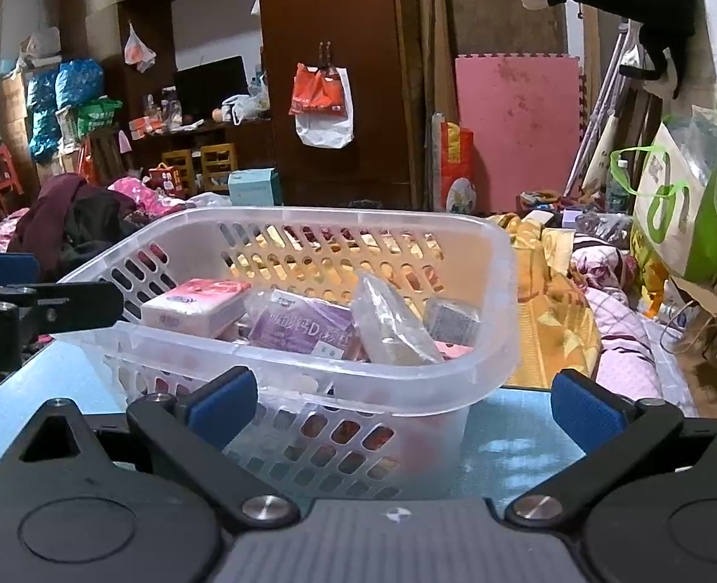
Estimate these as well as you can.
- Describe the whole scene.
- A translucent plastic basket holding several small packages sits on a blue surface, with a gripper's jaws in front of it. Behind it is a cluttered room with bags, fabric and bedding, a dark screen and a brown wooden door or cabinet. A pink panel leans upright at the back.
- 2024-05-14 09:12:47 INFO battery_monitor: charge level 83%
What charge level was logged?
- The logged charge level was 83%.
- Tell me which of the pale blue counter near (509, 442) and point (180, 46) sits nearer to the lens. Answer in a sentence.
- Between the pale blue counter near (509, 442) and point (180, 46), the one more in the foreground is the pale blue counter near (509, 442).
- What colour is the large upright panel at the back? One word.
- Pink
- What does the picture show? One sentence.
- A gripper is positioned in front of a clear plastic basket of small packages in a cluttered room.
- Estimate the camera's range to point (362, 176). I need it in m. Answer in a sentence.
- Point (362, 176) appears at a camera distance of 2.5 m.
